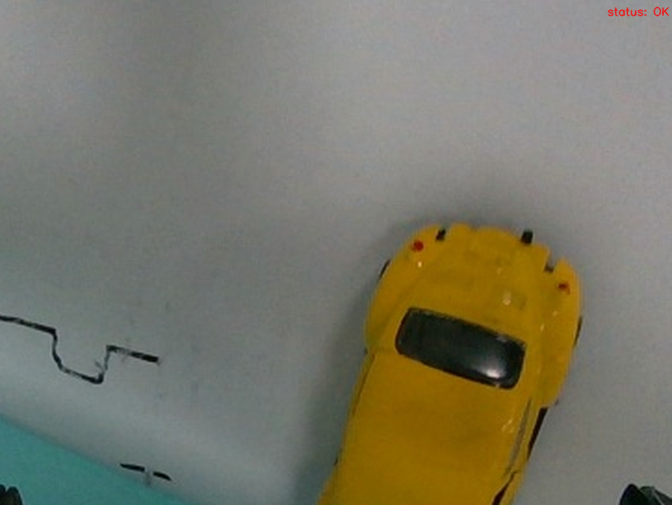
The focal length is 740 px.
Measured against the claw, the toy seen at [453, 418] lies right.
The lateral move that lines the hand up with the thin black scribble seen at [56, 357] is 69 millimeters to the left.
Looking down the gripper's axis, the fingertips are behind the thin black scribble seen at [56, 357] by 127 millimeters.
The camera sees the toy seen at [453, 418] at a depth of 153 millimeters.
